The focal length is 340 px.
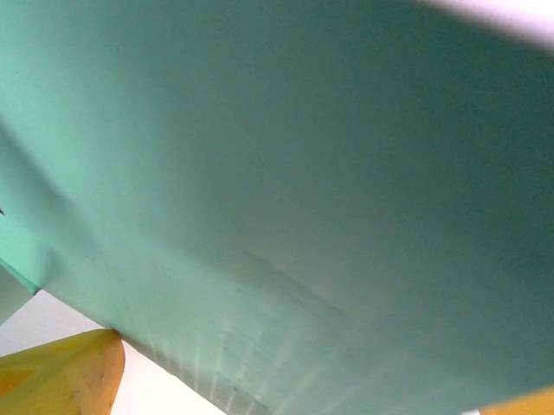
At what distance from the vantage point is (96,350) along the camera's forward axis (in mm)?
83

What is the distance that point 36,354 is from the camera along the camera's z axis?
3.03 inches

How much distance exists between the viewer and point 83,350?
7.9 centimetres

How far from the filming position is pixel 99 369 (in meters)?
0.08

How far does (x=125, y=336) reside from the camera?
0.10 metres

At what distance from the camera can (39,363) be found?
73 mm

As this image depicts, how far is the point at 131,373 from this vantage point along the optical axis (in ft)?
0.56

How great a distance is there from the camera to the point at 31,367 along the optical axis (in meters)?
0.07
